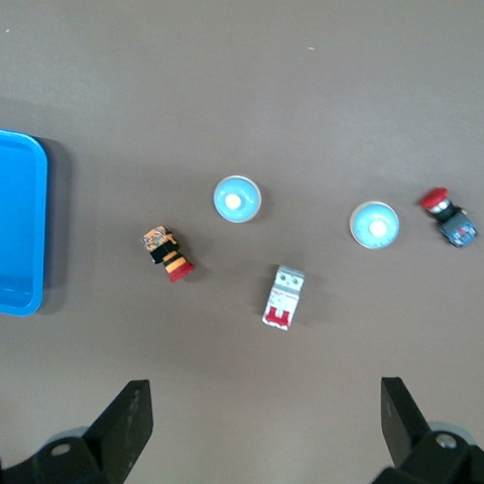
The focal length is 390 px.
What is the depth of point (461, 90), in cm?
49.3
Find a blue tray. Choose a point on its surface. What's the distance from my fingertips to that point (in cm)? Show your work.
Where the fingertips would meet: at (266, 385), depth ≈ 16.4 cm
Blue tray: at (5, 160), depth ≈ 54.8 cm
Forward = object depth - fingertip depth = 54.8 - 16.4 = 38.4 cm
Right of the fingertips ≈ -39.5 cm
Down from the fingertips ≈ -17.7 cm
Distance = √(forward² + right² + down²) = √(38.4² + (-39.5)² + (-17.7)²) = 57.9 cm
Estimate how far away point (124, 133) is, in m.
0.532
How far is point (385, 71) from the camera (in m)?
0.494
